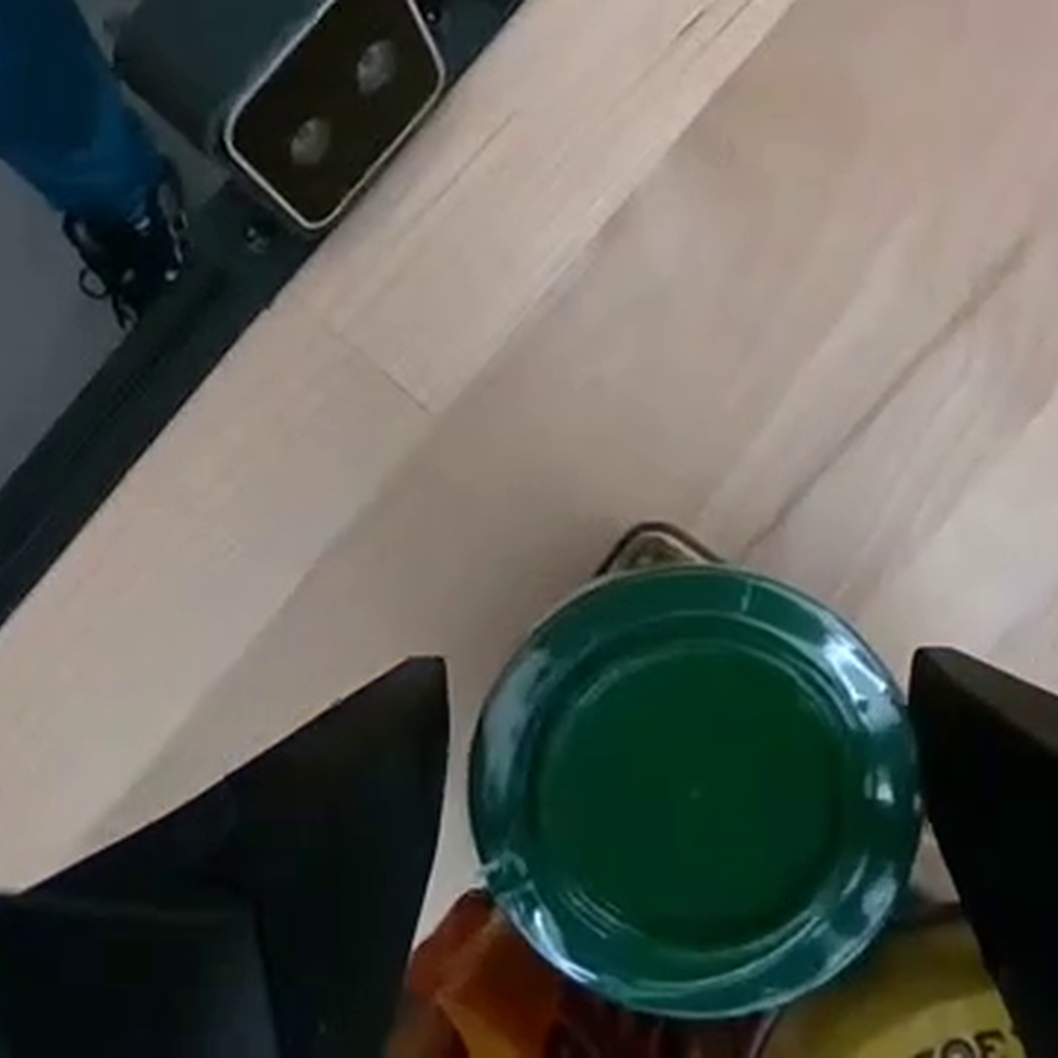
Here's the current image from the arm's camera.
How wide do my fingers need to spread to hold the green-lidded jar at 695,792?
4.3 cm.
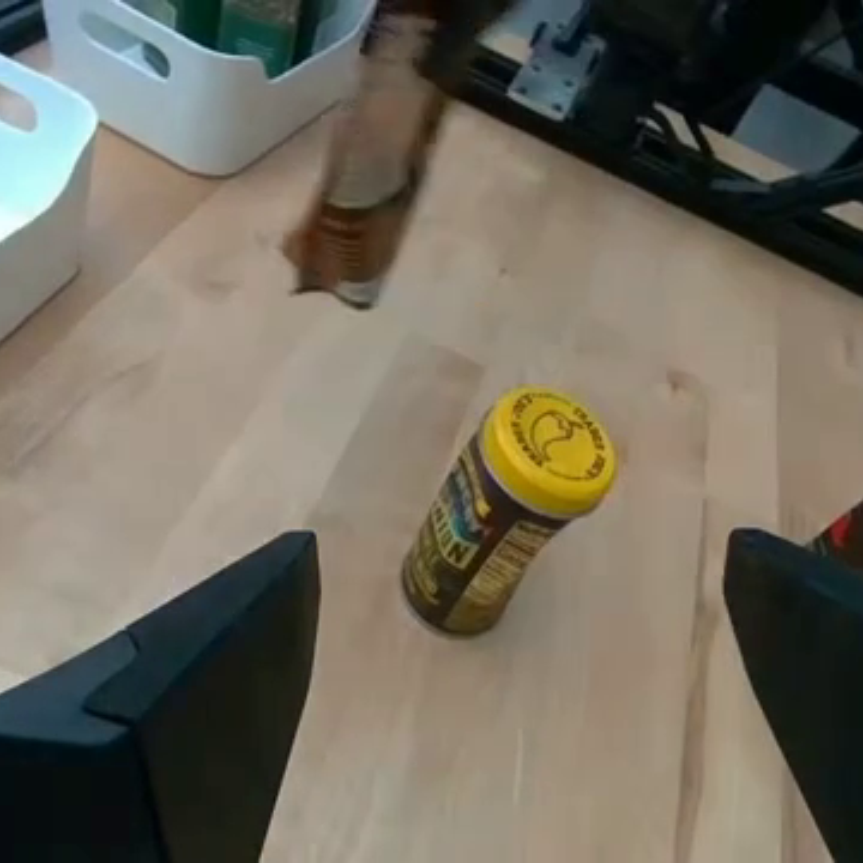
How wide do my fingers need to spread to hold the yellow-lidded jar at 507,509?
4.4 cm.
